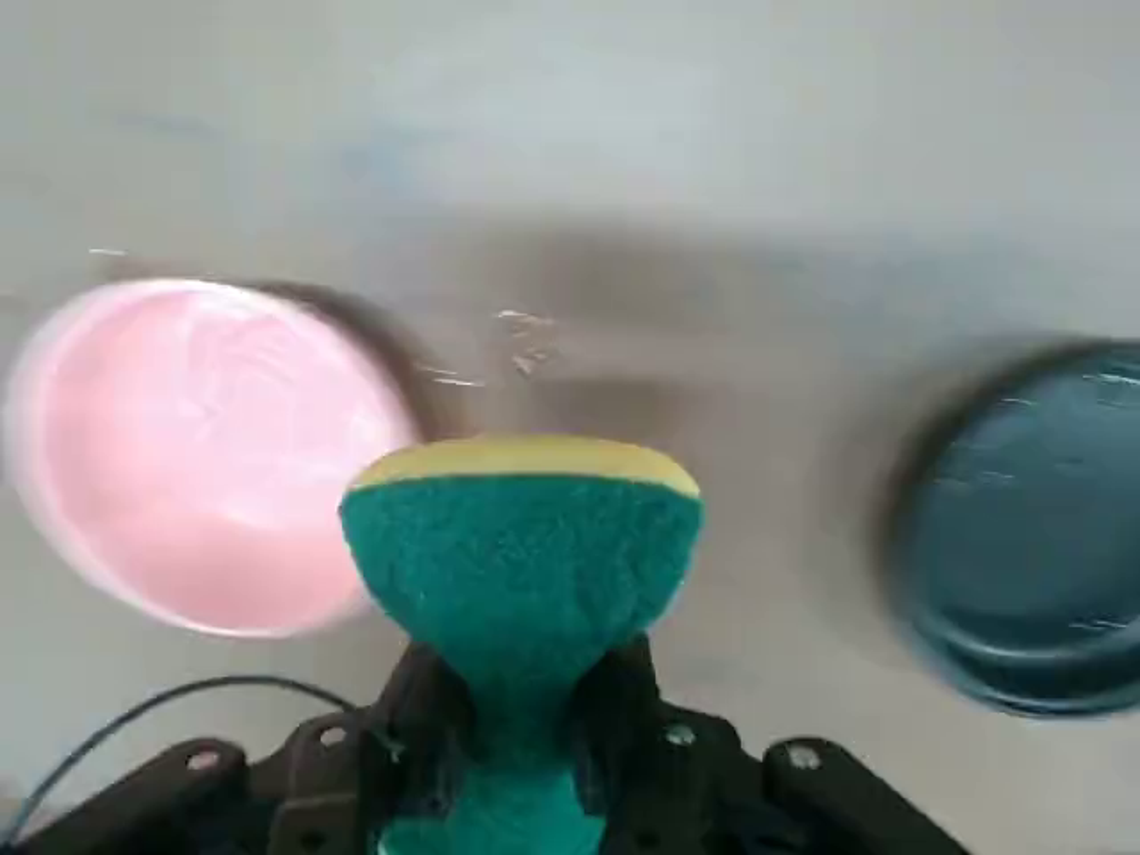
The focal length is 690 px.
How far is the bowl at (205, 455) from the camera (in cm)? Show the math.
Physical size ≈ 13.1 cm
Opposite edges: (153, 615), (243, 292)
Size in the image = √((243 - 153)² + (615 - 292)²) = 335 px
Distance from the camera = focal length × physical size / size in the image = 690 × 13.1 / 335 = 27.0 cm
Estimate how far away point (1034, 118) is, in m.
0.24
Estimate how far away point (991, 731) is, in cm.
33.1
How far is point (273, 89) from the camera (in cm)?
24.3
